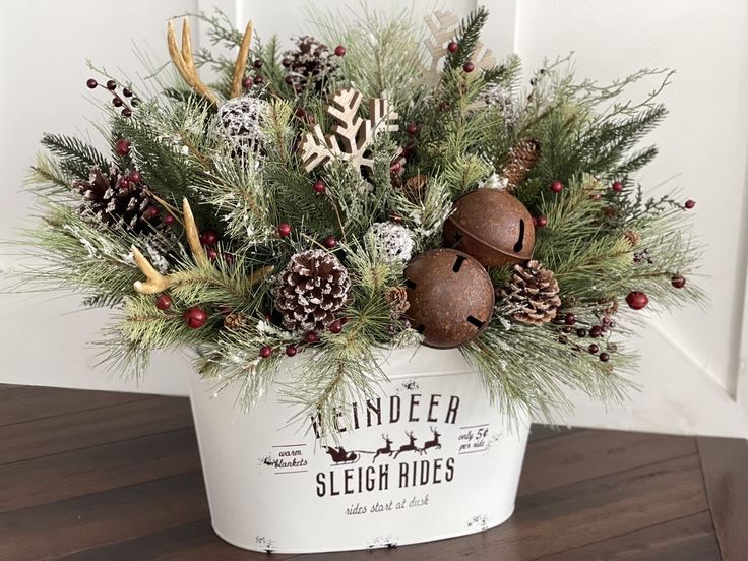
I want to know how far the large rusty bell seen at <448, 297> is from the white metal bucket seen at <361, 469>.
=> 8.1 in
Could you check which is nearer to the camera, the large rusty bell seen at <448, 297> or the spot at <187, 450>?
=> the large rusty bell seen at <448, 297>
Calculate the distance from the wooden snowflake ornament seen at <347, 131> to the faux deer antler seen at <197, 255>.
=> 7.1 in
